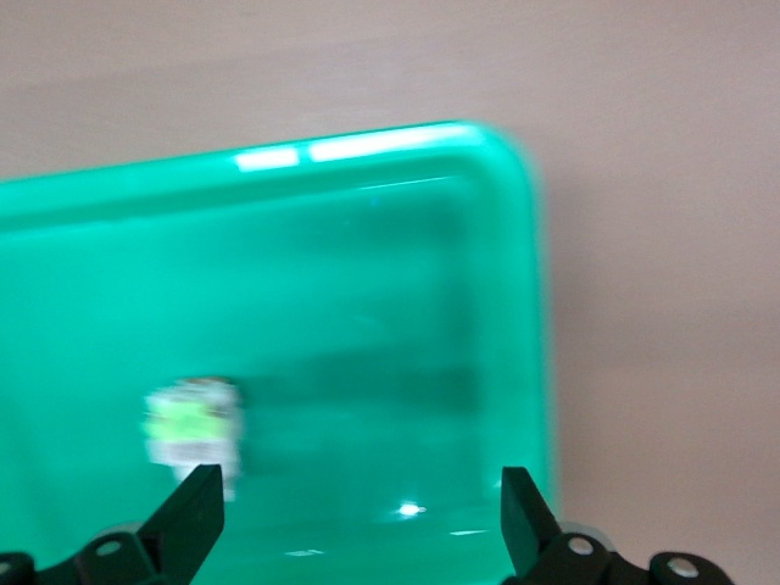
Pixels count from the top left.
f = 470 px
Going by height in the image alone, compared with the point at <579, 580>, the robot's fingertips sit higher.
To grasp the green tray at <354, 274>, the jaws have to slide left.
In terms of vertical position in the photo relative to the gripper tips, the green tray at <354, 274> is further up.
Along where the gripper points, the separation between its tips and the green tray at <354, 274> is 0.087 meters.
